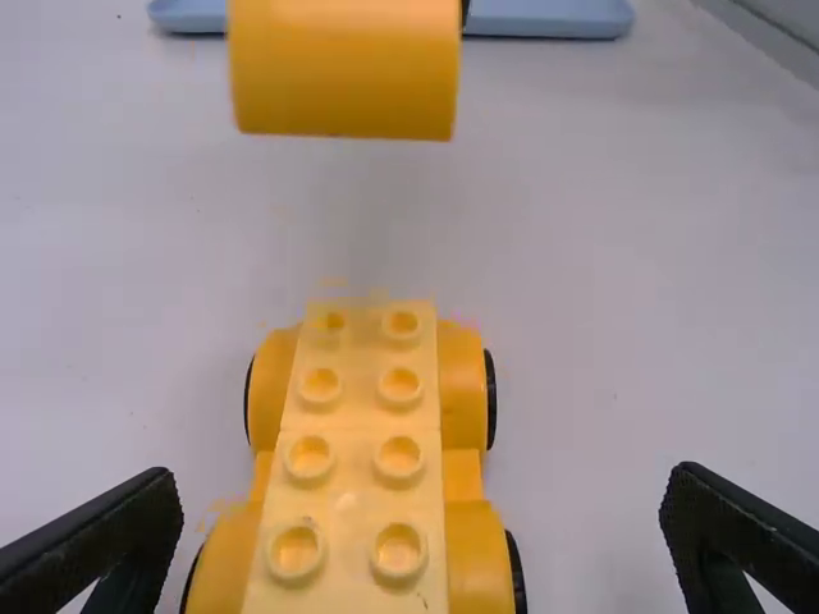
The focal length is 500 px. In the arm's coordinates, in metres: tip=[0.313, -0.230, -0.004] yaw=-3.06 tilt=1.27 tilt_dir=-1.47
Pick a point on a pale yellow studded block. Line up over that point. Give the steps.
Pale yellow studded block: pixel (351, 543)
Where the gripper would land: (423, 492)
Error right in the image ≈ -0.012 m
Error up in the image ≈ -0.012 m
Image right, in the arm's axes = (cos(yaw), sin(yaw)) = (cos(-3.06), sin(-3.06)) = (-0.997, -0.082)
Image up, in the arm's axes = (-sin(yaw), cos(yaw)) = (0.082, -0.997)
Move = error right × image right + error up × image up = -0.012 × (-0.997, -0.082) + (-0.012) × (0.082, -0.997) = (0.011, 0.013) m
Goal = tip + move = (0.313, -0.230) + (0.011, 0.013) = (0.324, -0.217) m
Length of the move = √(0.011² + 0.013²) = 0.017 m
Lined up already (within 0.02 m)? 0.017 < 0.02, so yes
